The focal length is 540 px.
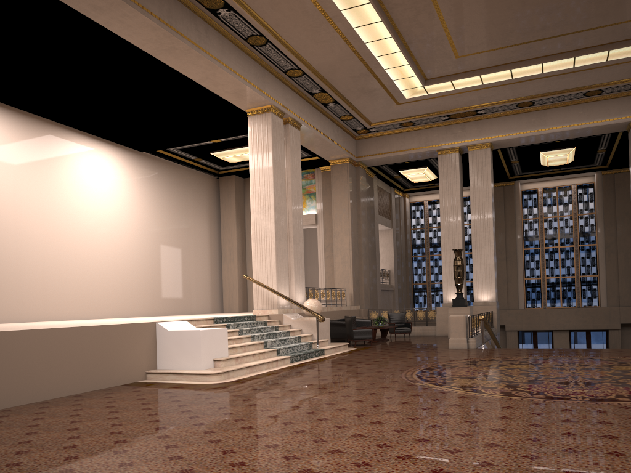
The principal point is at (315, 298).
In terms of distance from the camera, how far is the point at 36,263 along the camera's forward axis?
13967 mm

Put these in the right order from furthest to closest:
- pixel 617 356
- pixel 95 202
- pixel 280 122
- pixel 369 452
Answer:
pixel 95 202 > pixel 280 122 > pixel 617 356 > pixel 369 452

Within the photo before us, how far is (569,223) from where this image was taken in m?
23.7

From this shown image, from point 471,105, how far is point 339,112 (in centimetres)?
418

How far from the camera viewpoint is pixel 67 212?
14937 millimetres

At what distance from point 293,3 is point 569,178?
17.1 meters

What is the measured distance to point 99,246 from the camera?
627 inches

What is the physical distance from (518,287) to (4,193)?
19851 millimetres

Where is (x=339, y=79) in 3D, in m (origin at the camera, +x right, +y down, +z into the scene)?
(0.66, -5.99, 14.80)

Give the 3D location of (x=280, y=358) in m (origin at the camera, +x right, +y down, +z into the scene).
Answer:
(-0.70, 1.17, 10.66)

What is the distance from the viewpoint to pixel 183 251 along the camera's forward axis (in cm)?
1953

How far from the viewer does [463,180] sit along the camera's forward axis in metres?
23.5

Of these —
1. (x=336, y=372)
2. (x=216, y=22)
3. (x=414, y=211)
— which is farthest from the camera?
(x=414, y=211)

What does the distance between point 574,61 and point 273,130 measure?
8.05 meters

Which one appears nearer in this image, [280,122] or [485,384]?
[485,384]

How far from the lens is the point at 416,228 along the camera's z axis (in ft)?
86.7

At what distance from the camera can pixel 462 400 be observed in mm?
6314

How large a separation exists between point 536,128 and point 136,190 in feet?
42.4

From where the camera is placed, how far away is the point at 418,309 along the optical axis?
1039 inches

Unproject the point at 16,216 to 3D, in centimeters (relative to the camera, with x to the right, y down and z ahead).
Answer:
(-744, -205, 1350)

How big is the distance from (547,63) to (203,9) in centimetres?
895

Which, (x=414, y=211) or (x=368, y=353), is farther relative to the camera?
(x=414, y=211)

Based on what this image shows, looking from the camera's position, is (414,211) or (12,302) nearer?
(12,302)
